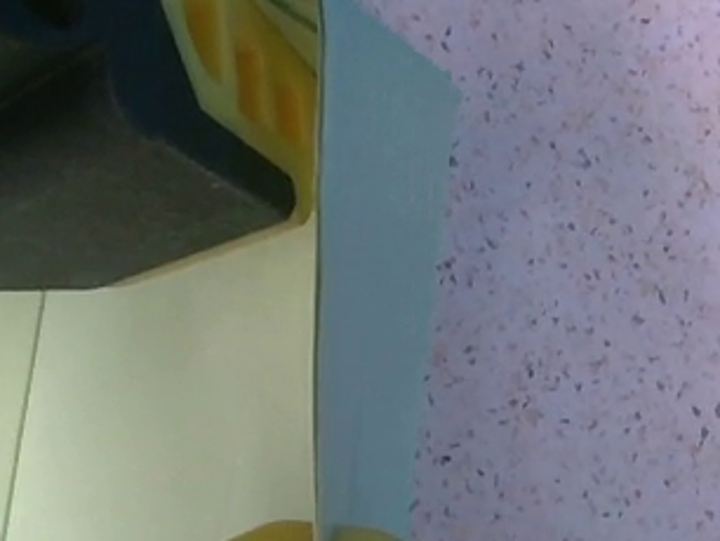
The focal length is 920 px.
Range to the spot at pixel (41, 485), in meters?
0.184 m
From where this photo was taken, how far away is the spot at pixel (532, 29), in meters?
0.264 m
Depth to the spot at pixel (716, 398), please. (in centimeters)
27.6 cm
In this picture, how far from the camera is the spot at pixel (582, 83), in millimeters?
269 mm
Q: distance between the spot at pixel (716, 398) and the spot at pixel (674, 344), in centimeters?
2.1 cm
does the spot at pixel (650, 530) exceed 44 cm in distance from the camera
no
